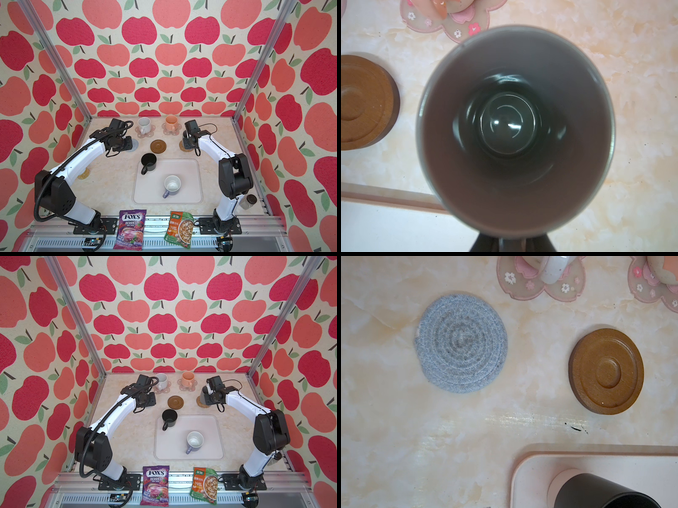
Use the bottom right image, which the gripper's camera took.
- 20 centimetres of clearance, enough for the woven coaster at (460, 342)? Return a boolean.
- True
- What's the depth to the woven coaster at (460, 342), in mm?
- 237 millimetres.
